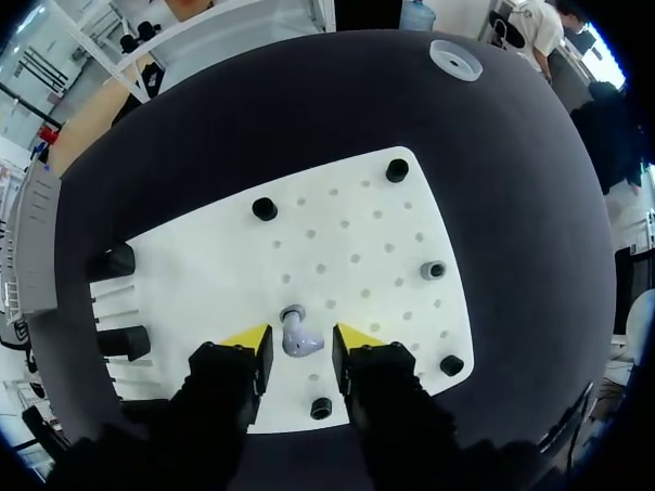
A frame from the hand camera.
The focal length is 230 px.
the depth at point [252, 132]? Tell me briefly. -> Depth: 14.8 cm.
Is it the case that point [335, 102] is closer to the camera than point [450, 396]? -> no
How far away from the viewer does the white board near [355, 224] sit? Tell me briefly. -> Estimated at 12.9 cm.
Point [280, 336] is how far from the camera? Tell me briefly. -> About 12.0 cm from the camera.
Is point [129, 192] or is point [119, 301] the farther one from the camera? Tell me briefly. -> Point [129, 192], I'd say.
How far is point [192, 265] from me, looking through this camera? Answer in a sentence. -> Its depth is about 12.7 cm.
